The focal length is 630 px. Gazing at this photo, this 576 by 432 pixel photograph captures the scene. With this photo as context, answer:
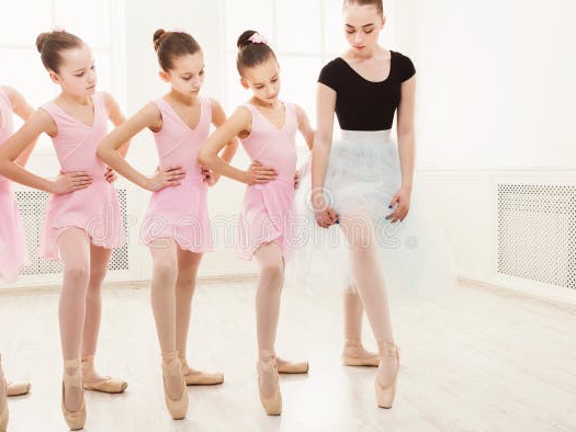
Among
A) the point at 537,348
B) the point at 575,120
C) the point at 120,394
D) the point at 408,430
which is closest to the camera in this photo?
the point at 408,430

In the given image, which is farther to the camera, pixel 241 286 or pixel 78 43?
pixel 241 286

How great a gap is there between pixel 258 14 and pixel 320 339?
256cm

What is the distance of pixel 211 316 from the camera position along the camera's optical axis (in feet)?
10.2

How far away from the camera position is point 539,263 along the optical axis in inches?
134

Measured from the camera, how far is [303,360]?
2365 millimetres

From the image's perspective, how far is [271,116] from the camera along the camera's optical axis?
6.39ft

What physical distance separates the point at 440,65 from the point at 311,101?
3.04ft

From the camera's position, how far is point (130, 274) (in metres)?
3.93

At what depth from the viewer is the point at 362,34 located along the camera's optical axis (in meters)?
1.90

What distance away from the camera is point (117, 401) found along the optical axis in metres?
1.95

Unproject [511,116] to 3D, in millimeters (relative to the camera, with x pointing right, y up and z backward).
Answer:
(1250, 556, -3634)

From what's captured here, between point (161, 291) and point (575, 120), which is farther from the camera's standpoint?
point (575, 120)

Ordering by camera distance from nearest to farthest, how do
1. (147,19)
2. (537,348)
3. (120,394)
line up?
(120,394) → (537,348) → (147,19)

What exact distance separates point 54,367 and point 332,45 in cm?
315

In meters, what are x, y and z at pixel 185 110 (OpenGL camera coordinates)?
(-0.31, 0.32, -1.92)

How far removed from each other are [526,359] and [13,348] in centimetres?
201

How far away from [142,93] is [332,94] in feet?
7.27

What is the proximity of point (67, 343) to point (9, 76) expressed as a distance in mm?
2762

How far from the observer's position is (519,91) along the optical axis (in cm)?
357

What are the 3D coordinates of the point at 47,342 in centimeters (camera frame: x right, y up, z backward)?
(-103, -54, -266)

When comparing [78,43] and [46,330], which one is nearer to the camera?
[78,43]

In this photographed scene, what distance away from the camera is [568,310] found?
3147mm
